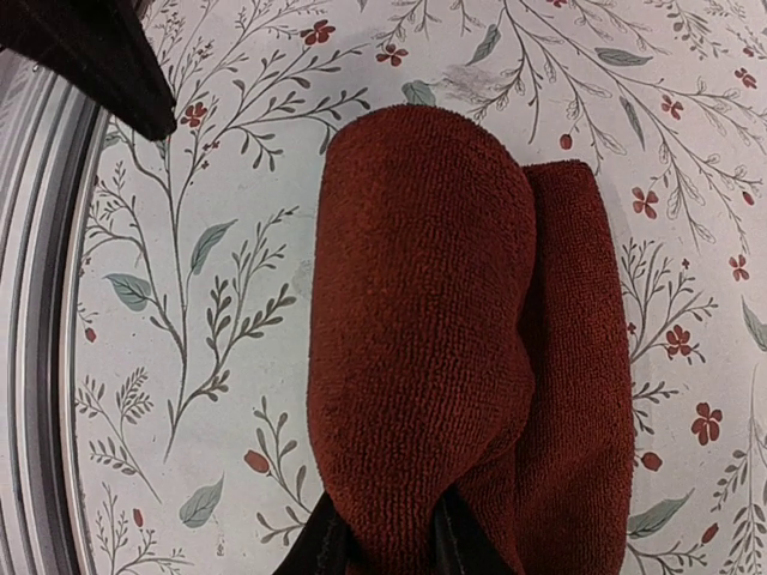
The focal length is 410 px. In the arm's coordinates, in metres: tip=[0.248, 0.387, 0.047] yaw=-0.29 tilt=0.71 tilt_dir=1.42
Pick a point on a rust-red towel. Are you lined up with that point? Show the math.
Rust-red towel: at (470, 380)
Where the gripper would land if lowered vertically: (390, 492)
Offset right in the picture ≈ 0.020 m
Offset up in the picture ≈ 0.028 m
Picture right, in the arm's axes = (cos(yaw), sin(yaw)) = (cos(-0.29), sin(-0.29)) = (0.958, -0.286)
Picture up, in the arm's axes = (-sin(yaw), cos(yaw)) = (0.286, 0.958)
Move = offset right × picture right + offset up × picture up = 0.020 × (0.958, -0.286) + 0.028 × (0.286, 0.958) = (0.027, 0.021) m
Goal = tip + move = (0.248, 0.387) + (0.027, 0.021) = (0.275, 0.408) m
Length of the move = √(0.027² + 0.021²) = 0.034 m
Lined up (within 0.02 m)? 0.034 ≥ 0.02, so no
